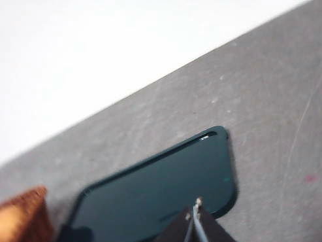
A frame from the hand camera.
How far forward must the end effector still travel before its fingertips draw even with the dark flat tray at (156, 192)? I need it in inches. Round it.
9 in
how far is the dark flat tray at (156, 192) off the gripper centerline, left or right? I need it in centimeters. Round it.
Left 5 cm
